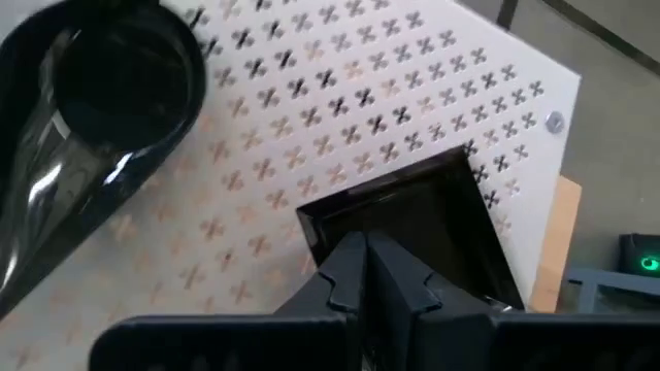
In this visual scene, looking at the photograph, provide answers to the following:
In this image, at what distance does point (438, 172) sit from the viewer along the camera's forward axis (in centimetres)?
13.1

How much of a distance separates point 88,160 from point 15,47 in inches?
1.34

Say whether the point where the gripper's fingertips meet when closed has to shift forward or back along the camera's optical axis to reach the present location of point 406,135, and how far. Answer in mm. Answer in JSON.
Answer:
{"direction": "forward", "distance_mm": 20}

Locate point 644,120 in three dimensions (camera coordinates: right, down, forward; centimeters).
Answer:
(139.0, -29.8, 148.7)

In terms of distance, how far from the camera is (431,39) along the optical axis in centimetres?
13.6

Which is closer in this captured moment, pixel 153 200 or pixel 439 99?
pixel 153 200

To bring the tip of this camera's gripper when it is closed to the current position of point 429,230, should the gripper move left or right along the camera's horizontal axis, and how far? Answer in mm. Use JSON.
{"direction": "right", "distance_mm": 26}

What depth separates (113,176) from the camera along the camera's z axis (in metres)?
0.09

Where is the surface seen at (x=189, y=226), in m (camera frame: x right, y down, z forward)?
(-0.047, 0.013, 0.105)

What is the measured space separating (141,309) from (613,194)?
5.759 ft

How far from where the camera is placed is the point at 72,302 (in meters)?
0.10

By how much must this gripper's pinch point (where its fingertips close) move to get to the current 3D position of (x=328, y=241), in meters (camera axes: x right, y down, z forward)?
(-0.013, 0.001, 0.008)

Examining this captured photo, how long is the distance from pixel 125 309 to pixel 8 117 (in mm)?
62

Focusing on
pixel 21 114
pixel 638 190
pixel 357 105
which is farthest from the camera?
pixel 638 190

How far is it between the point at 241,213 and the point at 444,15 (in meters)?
0.12

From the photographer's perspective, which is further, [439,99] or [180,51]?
[439,99]

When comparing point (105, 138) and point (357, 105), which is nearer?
point (105, 138)

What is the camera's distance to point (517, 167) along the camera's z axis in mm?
140

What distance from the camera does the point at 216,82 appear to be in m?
0.11

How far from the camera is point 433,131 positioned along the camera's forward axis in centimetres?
13.2

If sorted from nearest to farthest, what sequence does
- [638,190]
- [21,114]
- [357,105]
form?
[21,114]
[357,105]
[638,190]

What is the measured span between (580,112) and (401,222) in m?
1.62

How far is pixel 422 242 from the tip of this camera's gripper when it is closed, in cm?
2.9

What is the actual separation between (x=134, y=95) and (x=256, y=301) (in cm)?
7.4

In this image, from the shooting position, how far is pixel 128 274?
0.10 m

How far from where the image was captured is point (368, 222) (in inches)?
4.83

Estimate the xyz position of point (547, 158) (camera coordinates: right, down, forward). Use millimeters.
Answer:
(93, -12, 145)
